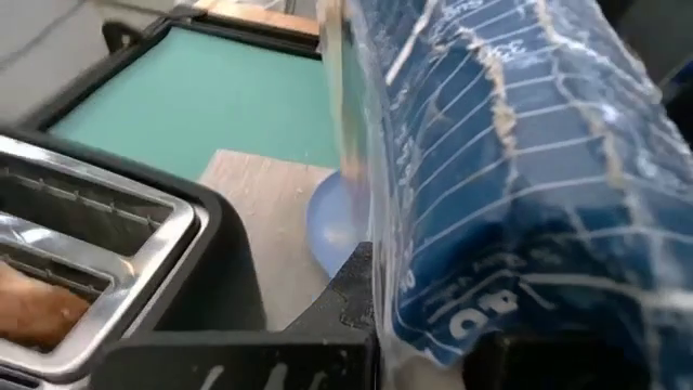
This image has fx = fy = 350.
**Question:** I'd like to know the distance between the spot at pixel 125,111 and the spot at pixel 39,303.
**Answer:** around 44.2 cm

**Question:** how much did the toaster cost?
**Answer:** i can't tell the toaster's price from a photo.

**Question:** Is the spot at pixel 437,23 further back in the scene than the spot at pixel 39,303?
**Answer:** no

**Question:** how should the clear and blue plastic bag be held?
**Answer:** gently, without squashing what's inside

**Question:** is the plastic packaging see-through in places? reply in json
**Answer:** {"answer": "yes"}

